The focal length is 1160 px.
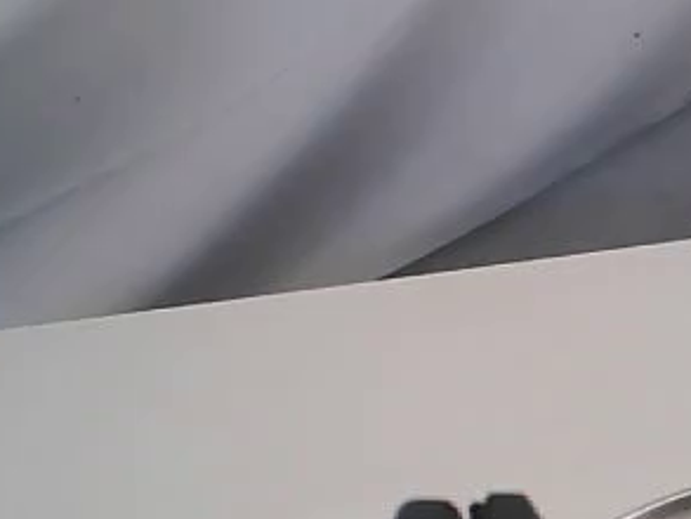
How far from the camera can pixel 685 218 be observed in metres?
1.02

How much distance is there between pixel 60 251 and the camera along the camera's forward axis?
0.96m

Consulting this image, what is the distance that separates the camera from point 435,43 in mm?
910

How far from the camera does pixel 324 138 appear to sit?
3.093 ft

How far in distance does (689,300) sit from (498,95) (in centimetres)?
40.8

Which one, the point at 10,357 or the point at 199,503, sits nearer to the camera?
the point at 199,503

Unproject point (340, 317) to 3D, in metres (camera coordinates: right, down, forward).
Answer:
(-0.002, 0.030, 0.608)

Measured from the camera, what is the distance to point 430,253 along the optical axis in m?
1.02

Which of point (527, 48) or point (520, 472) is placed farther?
point (527, 48)

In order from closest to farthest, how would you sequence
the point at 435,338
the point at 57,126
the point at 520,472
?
the point at 520,472, the point at 435,338, the point at 57,126

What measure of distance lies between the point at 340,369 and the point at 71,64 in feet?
1.40

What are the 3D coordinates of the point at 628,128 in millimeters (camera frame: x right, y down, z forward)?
(239, -111, 971)

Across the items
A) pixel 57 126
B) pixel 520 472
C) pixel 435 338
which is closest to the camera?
pixel 520 472

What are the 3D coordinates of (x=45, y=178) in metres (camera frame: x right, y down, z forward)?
(-0.229, -0.062, 0.930)

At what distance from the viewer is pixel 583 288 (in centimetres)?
59.4

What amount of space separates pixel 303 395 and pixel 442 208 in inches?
18.68

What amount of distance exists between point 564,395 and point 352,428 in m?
0.10

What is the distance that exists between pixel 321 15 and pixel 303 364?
15.64 inches

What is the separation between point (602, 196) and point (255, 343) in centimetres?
50.3

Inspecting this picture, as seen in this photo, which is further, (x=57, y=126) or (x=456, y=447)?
(x=57, y=126)

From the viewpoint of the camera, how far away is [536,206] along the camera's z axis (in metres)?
1.01

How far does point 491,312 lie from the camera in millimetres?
590

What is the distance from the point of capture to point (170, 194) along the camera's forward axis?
952 mm
